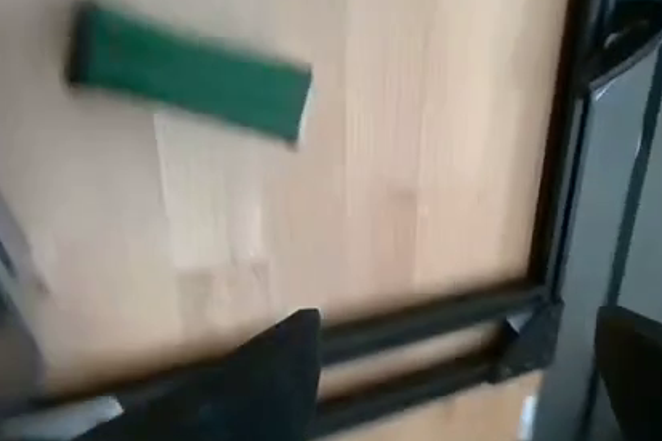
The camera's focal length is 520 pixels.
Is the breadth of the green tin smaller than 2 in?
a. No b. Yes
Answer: b
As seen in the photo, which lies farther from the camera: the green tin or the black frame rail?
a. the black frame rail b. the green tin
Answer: a
